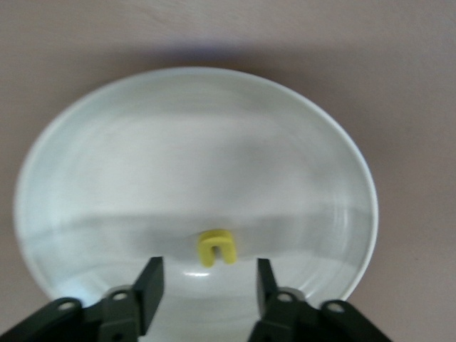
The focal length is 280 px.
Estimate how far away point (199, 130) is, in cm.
15.0
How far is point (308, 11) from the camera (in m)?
0.131
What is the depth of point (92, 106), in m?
0.126
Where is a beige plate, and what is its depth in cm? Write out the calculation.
Pixel: (107, 179)
Edges: (14, 204), (377, 204)
Span in pixels = 377 - 14 = 363 px
Real span ≈ 18.9 cm
Distance = focal length · real span / span in pixels = 280 · 18.9 / 363 = 14.6 cm
